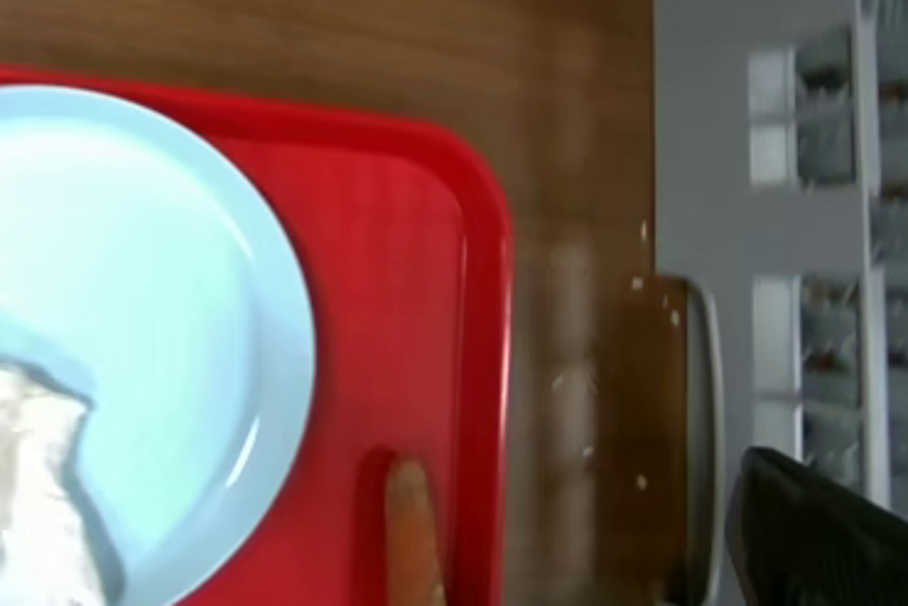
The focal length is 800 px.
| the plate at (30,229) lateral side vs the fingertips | Left |
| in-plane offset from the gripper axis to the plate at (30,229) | Left by 11.1 centimetres, then down by 5.6 centimetres |
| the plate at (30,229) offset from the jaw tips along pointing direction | 17.5 centimetres |
